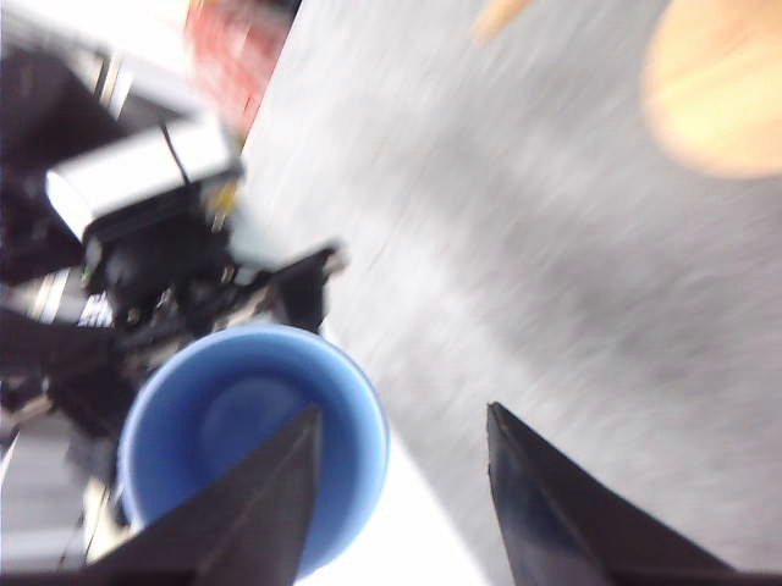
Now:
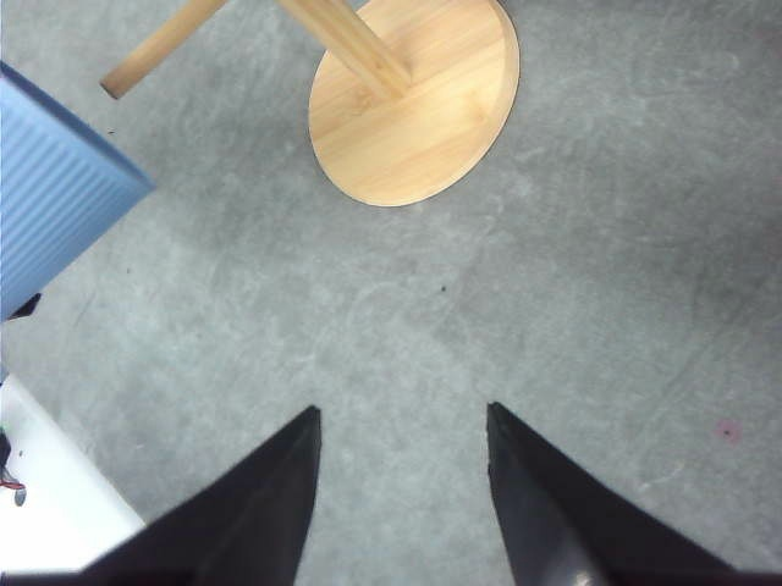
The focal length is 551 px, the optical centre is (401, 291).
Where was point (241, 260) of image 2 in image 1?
[539, 226]
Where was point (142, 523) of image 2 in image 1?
[411, 465]
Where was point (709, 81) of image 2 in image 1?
out of view
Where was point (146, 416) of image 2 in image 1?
[423, 367]
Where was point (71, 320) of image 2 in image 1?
[364, 265]
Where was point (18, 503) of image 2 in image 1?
hidden
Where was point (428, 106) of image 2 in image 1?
out of view
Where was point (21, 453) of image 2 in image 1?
hidden
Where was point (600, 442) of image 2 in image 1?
out of view
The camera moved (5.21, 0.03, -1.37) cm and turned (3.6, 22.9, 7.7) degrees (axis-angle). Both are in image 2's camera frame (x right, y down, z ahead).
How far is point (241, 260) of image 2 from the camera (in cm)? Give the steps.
Same point in image 1: (539, 226)
Lens distortion: small
Corrected for the turn = (539, 226) rotated by (-3.6, -22.9, -7.7) degrees = (308, 259)
Shift in x = 308 - 241 = 67 px
Pixels from centre = 308 - 401 = -93 px
Depth = (focal length * move right - pixels from centre * move ahead) / shift = (551 * 5.21 - (-93) * (-1.37)) / 67 = (2870.71 - 127.41) / 67 = 2743.3 / 67 = 40.9 cm
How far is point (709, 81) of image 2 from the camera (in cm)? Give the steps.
Same point in image 1: out of view, so can't triangulate
Depth ~ 27.6 cm
